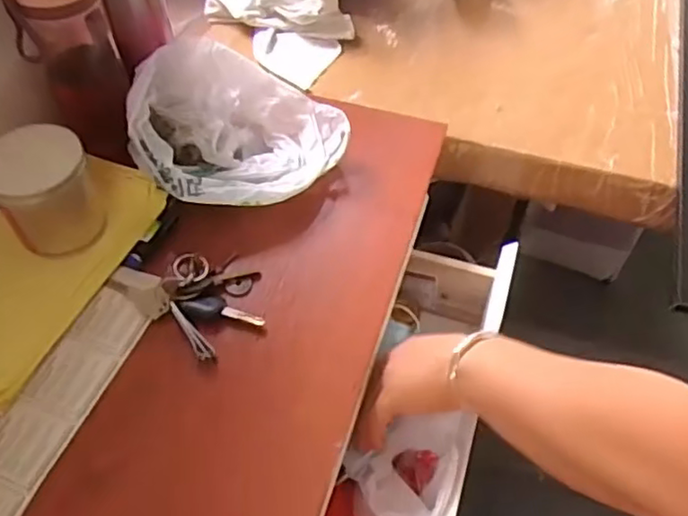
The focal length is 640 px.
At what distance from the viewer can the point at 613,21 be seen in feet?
2.856

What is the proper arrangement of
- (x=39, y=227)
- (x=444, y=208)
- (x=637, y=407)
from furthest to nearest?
(x=444, y=208), (x=39, y=227), (x=637, y=407)

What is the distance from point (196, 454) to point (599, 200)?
20.32 inches

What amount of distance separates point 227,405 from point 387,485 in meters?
0.161

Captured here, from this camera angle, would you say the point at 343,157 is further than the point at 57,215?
Yes

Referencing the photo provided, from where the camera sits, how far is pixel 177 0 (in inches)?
33.12

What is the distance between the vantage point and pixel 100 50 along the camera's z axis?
59.2cm

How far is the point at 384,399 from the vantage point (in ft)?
1.676

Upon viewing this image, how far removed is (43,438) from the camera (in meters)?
0.464

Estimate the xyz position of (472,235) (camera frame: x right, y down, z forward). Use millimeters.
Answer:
(281, -48, 1388)

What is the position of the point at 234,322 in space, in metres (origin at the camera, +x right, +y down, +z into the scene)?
(-0.090, 0.053, 0.528)

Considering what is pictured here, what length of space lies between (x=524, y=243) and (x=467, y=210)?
6.25 inches

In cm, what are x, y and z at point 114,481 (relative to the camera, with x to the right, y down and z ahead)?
(-15.9, 15.5, 44.2)

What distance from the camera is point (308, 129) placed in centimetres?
63.9

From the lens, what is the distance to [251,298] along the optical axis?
1.796 ft

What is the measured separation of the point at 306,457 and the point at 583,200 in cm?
44.8

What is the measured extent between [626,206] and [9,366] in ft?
2.079

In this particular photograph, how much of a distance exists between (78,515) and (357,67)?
584 millimetres

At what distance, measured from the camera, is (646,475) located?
349 mm

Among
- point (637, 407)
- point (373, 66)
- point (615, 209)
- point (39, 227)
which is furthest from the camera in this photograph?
point (373, 66)

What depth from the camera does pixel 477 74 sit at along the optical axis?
80.9cm

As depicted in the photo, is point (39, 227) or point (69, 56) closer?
point (39, 227)

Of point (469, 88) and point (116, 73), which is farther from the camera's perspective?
point (469, 88)
